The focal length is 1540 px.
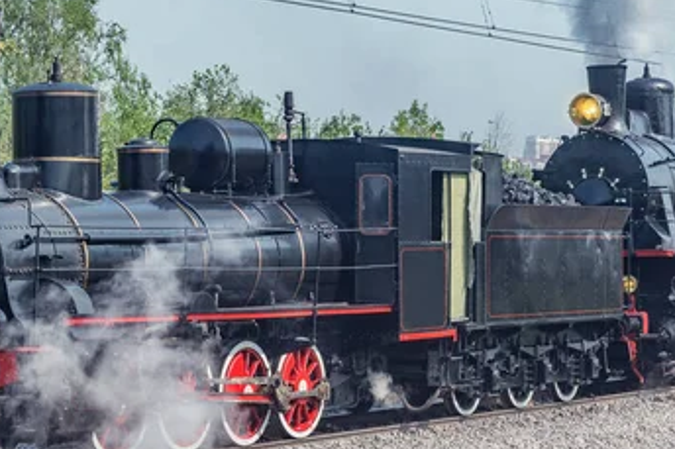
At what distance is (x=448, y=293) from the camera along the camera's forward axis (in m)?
16.3

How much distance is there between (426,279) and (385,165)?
1291 mm

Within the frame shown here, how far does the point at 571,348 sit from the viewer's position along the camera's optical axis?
61.3ft

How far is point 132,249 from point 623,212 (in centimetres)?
803

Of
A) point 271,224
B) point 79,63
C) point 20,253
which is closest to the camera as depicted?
point 20,253

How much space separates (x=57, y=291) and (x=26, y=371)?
0.79 m

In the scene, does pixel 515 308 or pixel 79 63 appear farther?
pixel 79 63

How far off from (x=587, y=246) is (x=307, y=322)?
4.87 metres

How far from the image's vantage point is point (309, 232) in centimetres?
1522

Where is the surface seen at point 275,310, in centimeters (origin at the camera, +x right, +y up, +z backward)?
(-57, -80, -1434)

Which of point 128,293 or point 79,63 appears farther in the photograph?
point 79,63

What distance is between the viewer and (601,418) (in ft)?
53.8

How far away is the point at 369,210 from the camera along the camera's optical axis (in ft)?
51.4

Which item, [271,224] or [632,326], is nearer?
[271,224]

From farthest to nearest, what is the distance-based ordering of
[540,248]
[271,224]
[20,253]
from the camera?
1. [540,248]
2. [271,224]
3. [20,253]

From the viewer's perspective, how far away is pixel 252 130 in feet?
50.4

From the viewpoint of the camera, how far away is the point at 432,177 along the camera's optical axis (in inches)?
635

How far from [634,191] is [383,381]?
568 cm

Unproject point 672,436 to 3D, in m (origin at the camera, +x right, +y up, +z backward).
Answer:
(3.35, -2.12, -15.54)

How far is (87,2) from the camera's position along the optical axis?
120ft

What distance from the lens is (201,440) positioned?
13.8 metres

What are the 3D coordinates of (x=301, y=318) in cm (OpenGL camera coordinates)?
(-35, -91, -1494)

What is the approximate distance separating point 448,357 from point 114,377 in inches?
192
